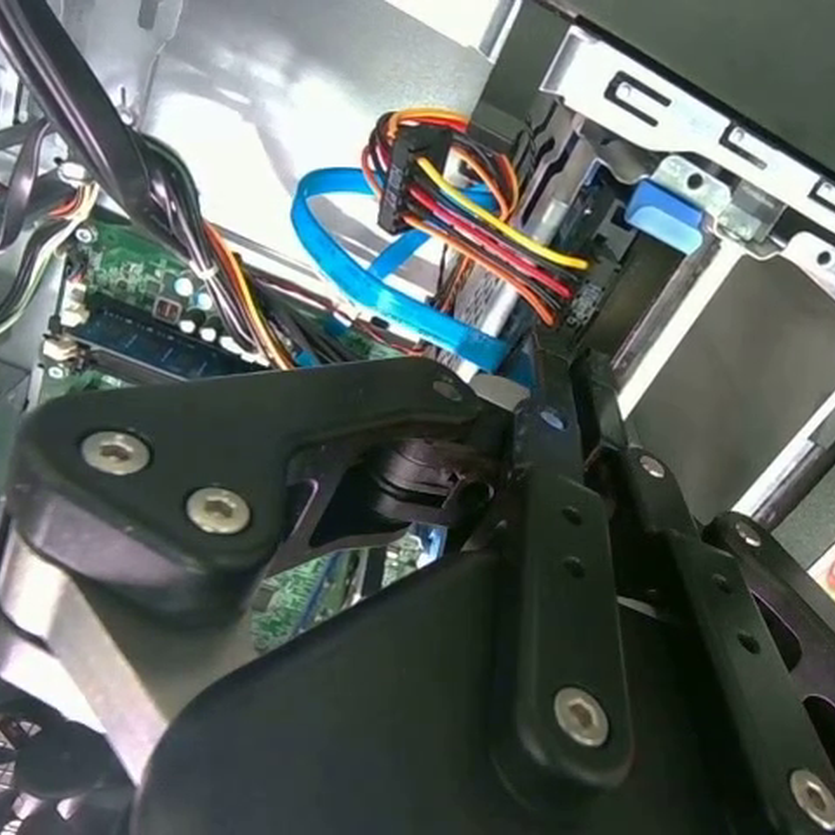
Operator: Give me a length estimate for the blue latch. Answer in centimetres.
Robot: 1.7 centimetres
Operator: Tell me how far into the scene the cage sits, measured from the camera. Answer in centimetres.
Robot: 15.3 centimetres
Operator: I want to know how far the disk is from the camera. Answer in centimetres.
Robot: 15.2 centimetres
